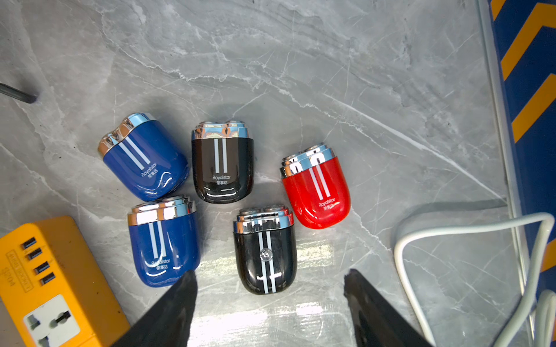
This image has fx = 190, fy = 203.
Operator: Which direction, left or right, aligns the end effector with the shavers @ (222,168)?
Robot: left
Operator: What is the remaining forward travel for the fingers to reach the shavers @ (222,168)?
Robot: about 8.9 cm
